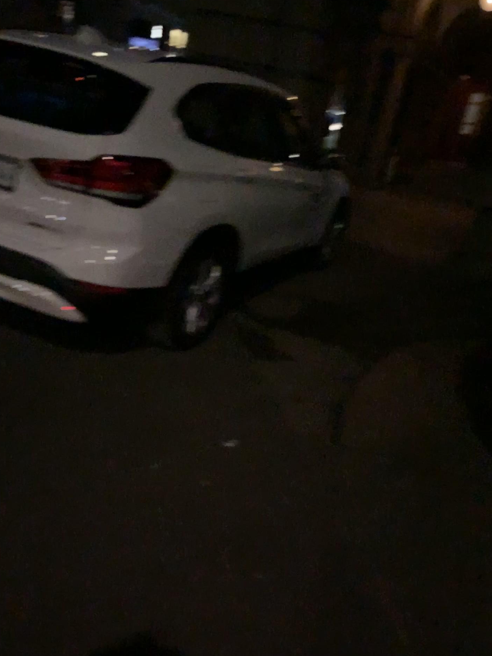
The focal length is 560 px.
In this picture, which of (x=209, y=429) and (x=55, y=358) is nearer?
(x=209, y=429)

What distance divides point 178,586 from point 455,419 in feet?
6.33

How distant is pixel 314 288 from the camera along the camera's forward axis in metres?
4.70

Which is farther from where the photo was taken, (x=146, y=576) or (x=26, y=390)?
(x=26, y=390)

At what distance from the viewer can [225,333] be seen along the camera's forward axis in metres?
3.53

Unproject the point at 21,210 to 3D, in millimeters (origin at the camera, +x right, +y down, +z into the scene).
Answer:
(-1030, -542, 2564)

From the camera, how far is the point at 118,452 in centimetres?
219

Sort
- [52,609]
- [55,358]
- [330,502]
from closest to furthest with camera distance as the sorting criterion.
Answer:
[52,609] → [330,502] → [55,358]

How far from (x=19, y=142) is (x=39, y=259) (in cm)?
53

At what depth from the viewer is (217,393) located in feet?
9.21

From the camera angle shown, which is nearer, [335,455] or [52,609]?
[52,609]

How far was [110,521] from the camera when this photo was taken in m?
1.86

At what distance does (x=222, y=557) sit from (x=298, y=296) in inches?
112

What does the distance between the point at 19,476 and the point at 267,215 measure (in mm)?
2108

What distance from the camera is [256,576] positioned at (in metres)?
1.77

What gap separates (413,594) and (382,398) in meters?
1.36

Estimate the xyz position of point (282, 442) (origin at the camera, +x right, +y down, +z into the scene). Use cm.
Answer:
(17, 51, 251)

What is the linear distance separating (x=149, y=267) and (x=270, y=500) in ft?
3.81

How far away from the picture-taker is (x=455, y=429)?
2930 millimetres

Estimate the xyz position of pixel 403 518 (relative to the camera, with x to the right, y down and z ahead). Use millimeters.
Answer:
(611, 740, 2183)

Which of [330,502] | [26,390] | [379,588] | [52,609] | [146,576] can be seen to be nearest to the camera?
[52,609]

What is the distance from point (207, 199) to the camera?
9.12 feet

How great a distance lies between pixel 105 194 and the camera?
8.09 ft
